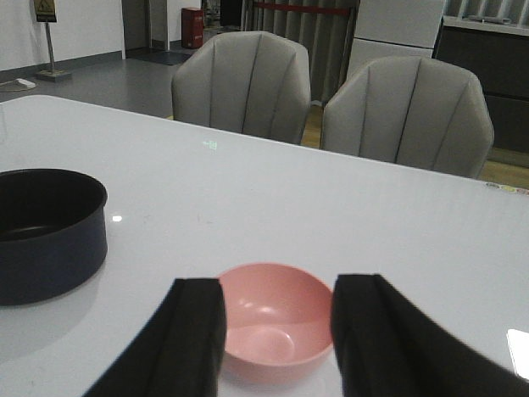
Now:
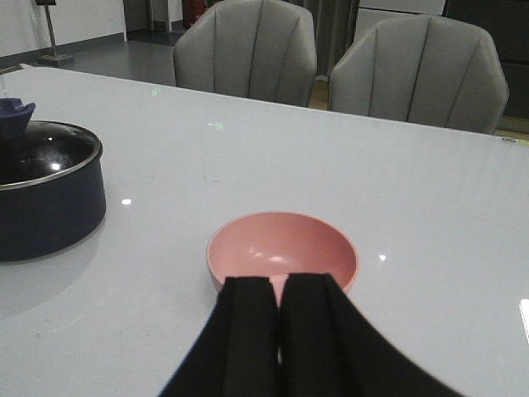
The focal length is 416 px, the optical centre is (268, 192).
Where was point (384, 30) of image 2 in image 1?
[376, 70]
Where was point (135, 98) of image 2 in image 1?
[133, 132]
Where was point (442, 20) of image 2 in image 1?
[432, 62]
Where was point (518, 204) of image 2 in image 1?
[497, 255]
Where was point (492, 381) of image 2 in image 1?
out of view
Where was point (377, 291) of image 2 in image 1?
hidden
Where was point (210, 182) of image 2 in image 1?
[204, 224]
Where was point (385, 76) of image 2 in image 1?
[376, 114]
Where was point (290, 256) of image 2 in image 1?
[278, 307]
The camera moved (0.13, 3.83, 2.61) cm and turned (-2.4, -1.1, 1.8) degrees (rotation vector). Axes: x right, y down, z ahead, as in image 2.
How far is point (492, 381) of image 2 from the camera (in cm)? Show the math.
In image 1: out of view, so can't triangulate
Depth ≈ 33.5 cm
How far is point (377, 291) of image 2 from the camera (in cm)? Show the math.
In image 1: hidden, so can't triangulate
Depth ≈ 41.7 cm
